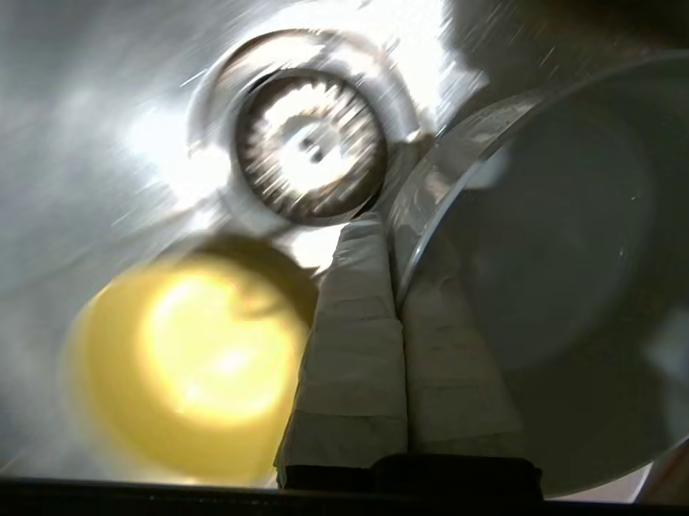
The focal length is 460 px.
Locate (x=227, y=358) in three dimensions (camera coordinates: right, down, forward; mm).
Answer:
(-69, 59, 268)

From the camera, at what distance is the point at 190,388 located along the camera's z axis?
261mm

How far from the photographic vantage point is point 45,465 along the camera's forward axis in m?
0.288

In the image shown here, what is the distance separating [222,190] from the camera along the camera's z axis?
0.253 metres

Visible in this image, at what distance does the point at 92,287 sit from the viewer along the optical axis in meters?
0.260

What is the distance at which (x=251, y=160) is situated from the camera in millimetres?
245

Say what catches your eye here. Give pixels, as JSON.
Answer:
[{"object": "pale blue bowl", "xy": [563, 272]}]

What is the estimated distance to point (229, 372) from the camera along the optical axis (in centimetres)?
26.6

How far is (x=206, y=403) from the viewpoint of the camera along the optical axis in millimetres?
257

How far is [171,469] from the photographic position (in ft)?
0.814
